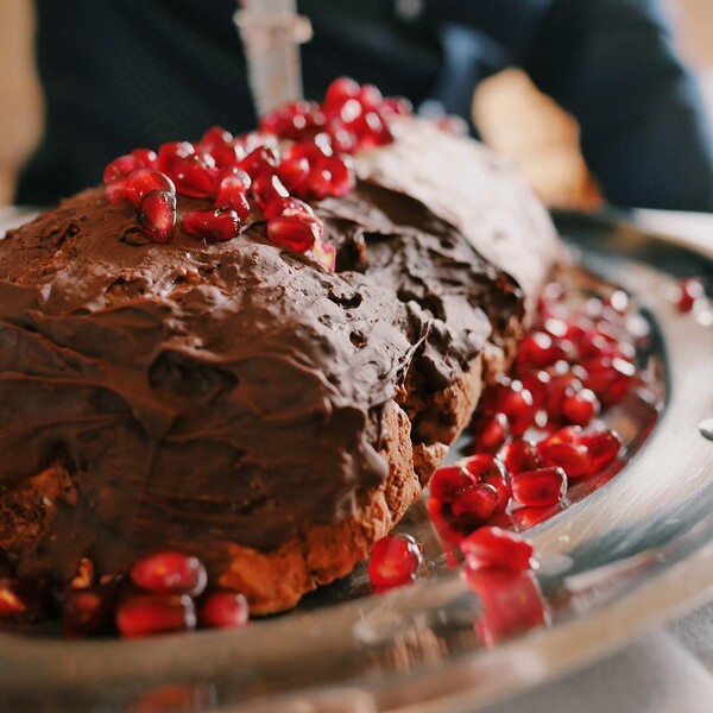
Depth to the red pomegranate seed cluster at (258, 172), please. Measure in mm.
Roughly 232 mm.
